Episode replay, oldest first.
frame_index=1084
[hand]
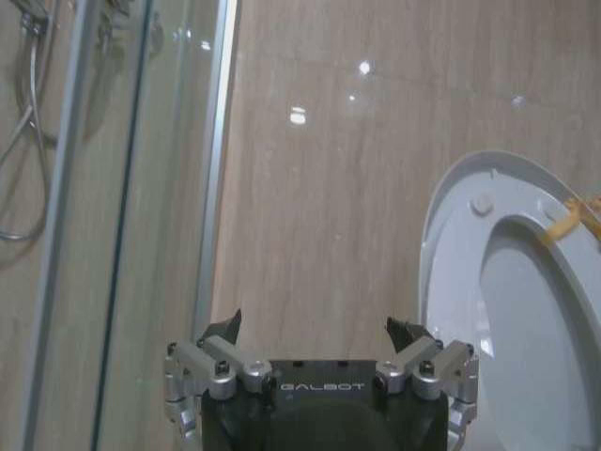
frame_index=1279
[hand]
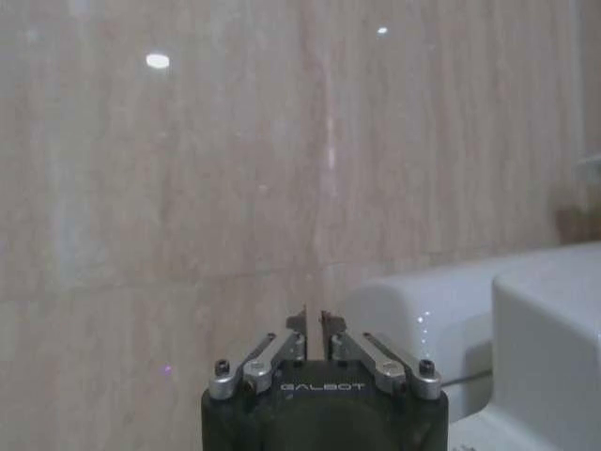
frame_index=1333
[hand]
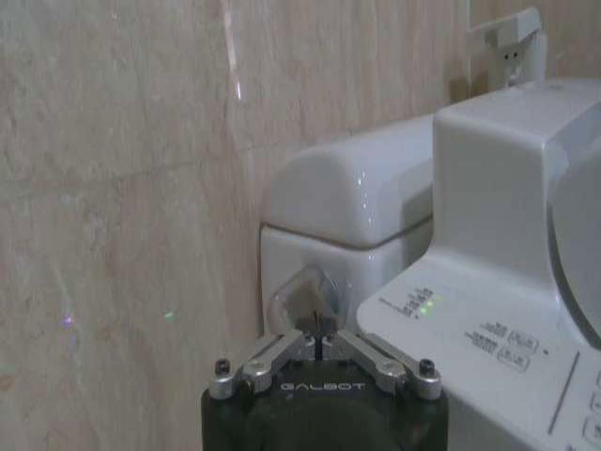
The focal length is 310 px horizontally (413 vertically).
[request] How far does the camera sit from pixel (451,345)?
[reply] Approximately 16.2 cm
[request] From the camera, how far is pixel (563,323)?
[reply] Approximately 16.8 cm
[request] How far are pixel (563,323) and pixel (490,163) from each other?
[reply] Approximately 8.1 cm
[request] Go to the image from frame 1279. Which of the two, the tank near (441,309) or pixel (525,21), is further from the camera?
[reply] Pixel (525,21)
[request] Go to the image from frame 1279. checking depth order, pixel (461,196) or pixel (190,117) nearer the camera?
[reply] Pixel (190,117)
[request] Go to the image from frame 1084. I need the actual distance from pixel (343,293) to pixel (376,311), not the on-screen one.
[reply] Approximately 7.3 cm
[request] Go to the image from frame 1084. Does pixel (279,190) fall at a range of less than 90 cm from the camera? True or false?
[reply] True
